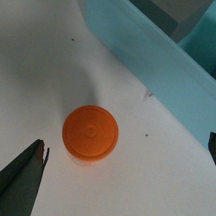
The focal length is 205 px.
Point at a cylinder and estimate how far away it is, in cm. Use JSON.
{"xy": [90, 134], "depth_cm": 16.3}
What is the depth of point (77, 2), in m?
0.318
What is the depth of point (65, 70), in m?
0.271
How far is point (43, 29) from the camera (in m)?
0.292
